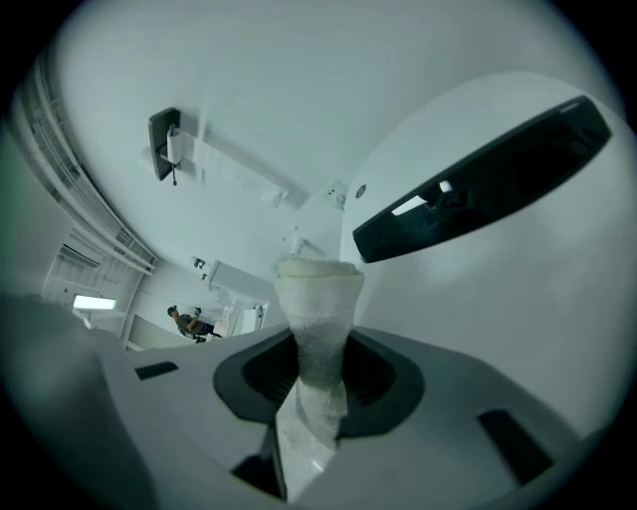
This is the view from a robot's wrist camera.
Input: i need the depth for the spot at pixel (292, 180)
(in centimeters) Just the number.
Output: 45.6
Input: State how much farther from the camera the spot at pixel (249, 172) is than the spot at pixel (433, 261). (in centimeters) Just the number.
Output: 28.9
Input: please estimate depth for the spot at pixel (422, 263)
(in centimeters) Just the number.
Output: 11.0
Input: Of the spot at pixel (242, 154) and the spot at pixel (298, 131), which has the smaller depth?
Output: spot at pixel (298, 131)
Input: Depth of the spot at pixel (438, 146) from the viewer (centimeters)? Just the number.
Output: 10.2
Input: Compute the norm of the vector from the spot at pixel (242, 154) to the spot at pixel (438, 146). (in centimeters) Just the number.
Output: 49.7
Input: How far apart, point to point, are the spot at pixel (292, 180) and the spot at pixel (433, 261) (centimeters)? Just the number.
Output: 46.4
